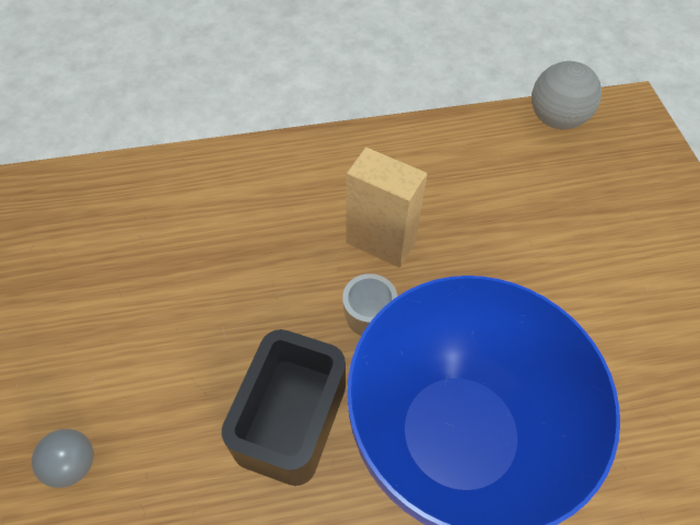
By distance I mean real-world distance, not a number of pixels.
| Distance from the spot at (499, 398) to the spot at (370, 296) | 114 mm |
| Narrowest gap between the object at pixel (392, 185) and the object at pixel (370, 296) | 29 mm |
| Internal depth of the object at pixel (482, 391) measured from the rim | 74 mm |
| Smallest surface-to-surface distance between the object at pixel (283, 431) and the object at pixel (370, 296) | 29 mm |
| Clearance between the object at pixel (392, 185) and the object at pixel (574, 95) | 161 mm |
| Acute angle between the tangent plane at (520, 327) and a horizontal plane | 70° |
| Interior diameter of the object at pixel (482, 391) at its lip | 143 mm |
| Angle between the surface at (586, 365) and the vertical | 6° |
